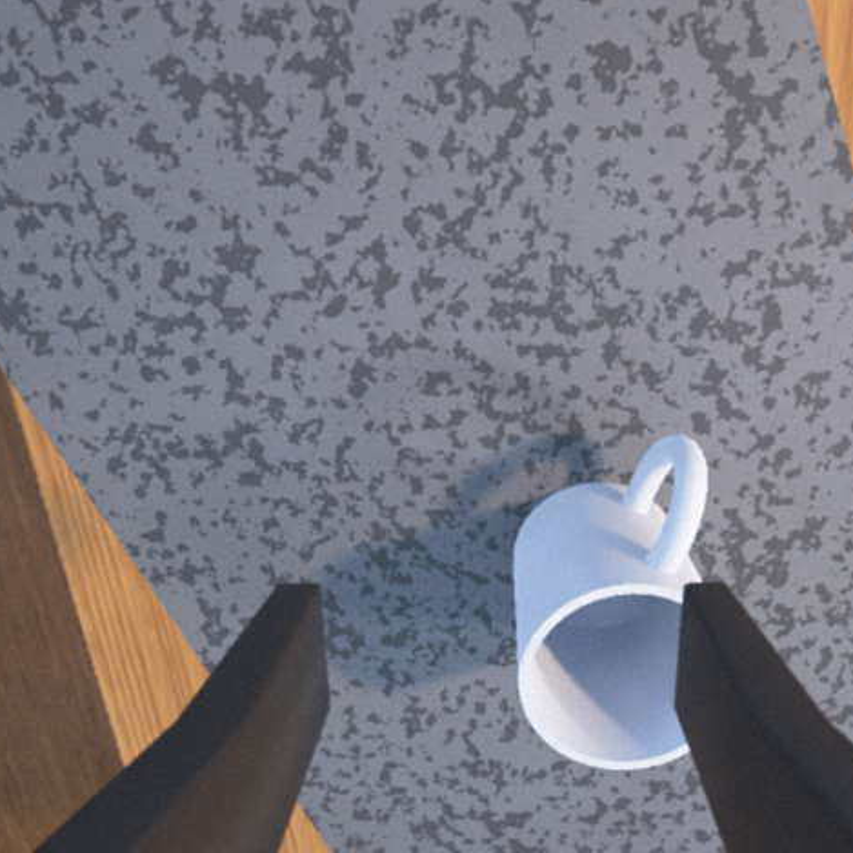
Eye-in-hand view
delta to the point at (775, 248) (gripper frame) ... Right by 3.9 in, up by 2.1 in, forward by 6.5 in
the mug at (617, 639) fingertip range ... 7.6 in
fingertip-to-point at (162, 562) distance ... 9.1 in
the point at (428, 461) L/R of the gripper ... Left
